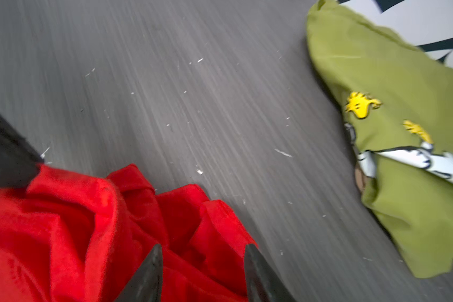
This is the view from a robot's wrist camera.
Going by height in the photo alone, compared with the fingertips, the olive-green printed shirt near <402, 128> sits higher.
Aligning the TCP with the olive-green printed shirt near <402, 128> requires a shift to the right.
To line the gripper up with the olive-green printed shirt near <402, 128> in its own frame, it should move 207 millimeters right and 24 millimeters up.
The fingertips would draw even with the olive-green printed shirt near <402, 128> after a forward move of 111 millimeters.
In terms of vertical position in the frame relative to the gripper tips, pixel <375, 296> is further down.
